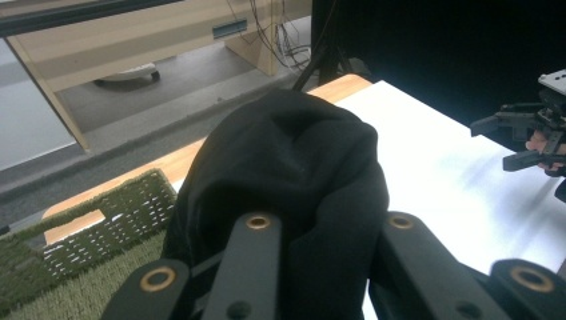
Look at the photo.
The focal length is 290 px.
Question: Range to the green basket located at <100, 234>?
Options: 13.5 centimeters | 23.0 centimeters | 67.1 centimeters | 39.3 centimeters
Answer: 39.3 centimeters

Question: I'd like the distance from the camera to the black cloth located at <294, 160>.
Options: 29.9 centimeters | 16.2 centimeters | 8.8 centimeters
Answer: 8.8 centimeters

Question: How far away does point <547, 184> sit from the point where this was shot?
Options: 249.4 centimeters | 115.8 centimeters | 24.9 centimeters | 53.7 centimeters
Answer: 53.7 centimeters

Question: Find the distance between point <285, 44> and the camera.
Options: 186.9 centimeters | 282.5 centimeters | 644.9 centimeters | 426.8 centimeters
Answer: 186.9 centimeters

Question: hey which is further back, point <99, 62> or point <541, 243>
Options: point <99, 62> | point <541, 243>
Answer: point <99, 62>

Question: Find the depth of point <2, 147>.
Options: 118.9 centimeters | 188.5 centimeters
Answer: 118.9 centimeters

